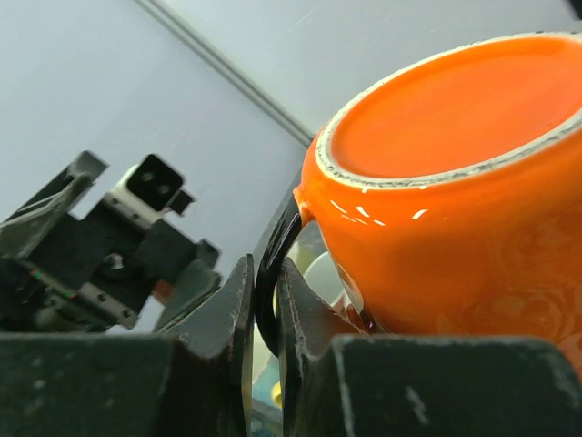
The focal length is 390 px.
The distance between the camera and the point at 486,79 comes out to 10.7 cm.
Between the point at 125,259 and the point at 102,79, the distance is 65.7 cm.
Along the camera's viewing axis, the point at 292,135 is 101.3 cm out.
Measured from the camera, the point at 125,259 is 28.7 cm away.
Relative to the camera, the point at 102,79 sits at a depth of 79.5 cm.
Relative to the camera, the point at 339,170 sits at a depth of 10.1 cm.
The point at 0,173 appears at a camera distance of 70.7 cm.
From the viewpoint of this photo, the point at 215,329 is 7.9 cm away.
